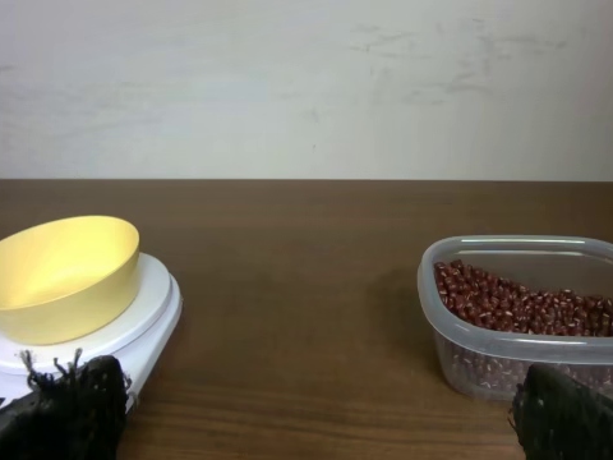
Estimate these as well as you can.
fingertip-to-bowl at pixel x=49, y=275 distance	34 cm
gap fingertips the white scale at pixel x=151, y=313	26 cm
